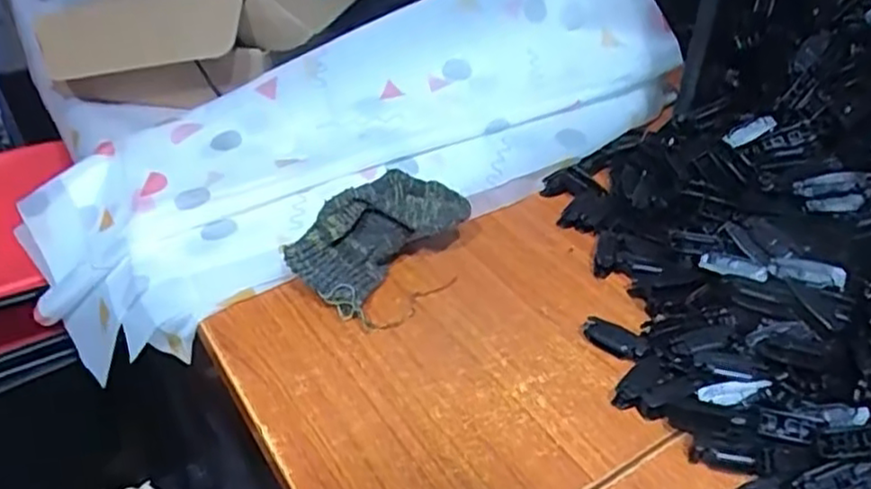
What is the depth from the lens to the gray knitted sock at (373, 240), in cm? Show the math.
Opposite edges: (315, 292), (437, 181)
Real size across the line of sight ≈ 13.6 cm
Apparent size = √((437 − 315)² + (292 − 181)²) = 165 px
Focal length ≈ 680 px
Depth = focal length × real size / apparent size = 680 × 13.6 / 165 = 56.0 cm
